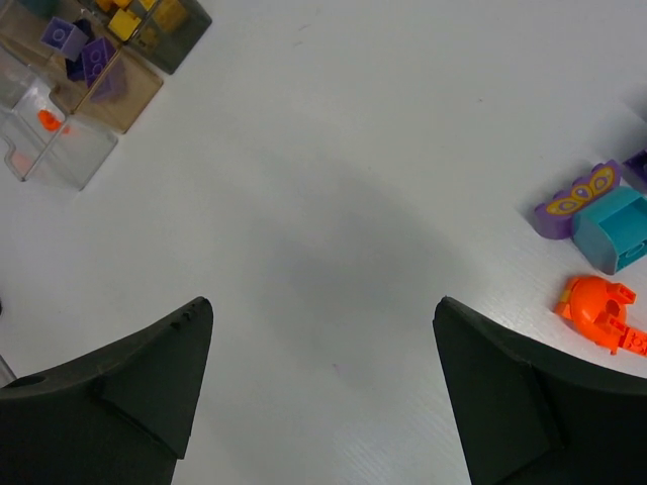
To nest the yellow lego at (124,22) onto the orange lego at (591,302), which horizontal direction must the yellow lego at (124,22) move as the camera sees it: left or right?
right

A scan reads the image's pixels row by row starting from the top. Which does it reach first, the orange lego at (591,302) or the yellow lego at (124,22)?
the yellow lego

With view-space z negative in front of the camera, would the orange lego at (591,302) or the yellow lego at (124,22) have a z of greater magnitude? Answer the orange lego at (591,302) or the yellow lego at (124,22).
the yellow lego

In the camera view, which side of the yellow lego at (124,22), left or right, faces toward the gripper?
right

